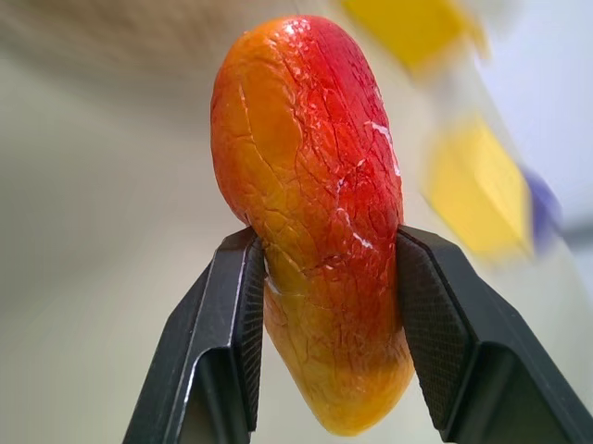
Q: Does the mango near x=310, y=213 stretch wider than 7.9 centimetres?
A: no
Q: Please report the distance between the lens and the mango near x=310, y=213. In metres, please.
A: approx. 0.077 metres
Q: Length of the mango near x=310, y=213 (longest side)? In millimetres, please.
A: approx. 101 millimetres
